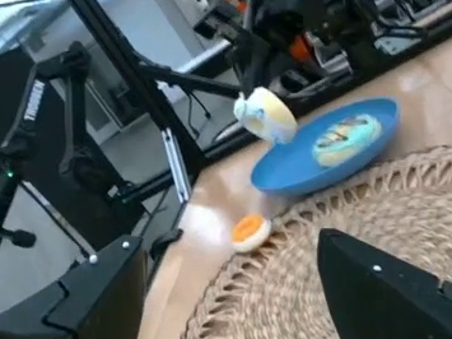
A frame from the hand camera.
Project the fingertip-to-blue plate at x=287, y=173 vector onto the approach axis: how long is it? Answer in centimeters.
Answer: 40.1 centimeters.
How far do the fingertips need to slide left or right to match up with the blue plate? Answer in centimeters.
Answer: 10.6 centimeters right.
